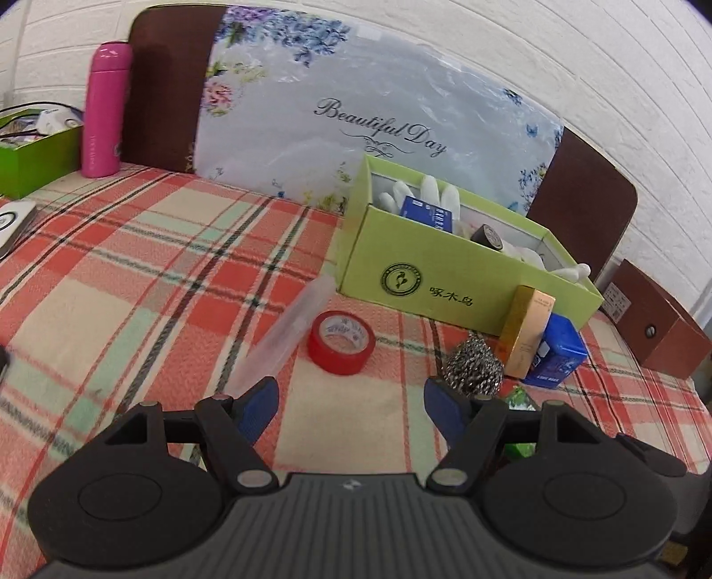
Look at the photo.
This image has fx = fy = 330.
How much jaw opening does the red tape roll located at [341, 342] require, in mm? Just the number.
45
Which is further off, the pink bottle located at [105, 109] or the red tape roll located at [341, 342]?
pink bottle
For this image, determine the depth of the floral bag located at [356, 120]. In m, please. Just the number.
0.374
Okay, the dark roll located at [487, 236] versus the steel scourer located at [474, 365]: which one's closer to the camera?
steel scourer
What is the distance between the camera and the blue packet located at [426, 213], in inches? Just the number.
13.1
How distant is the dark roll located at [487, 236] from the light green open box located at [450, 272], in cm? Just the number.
8.1
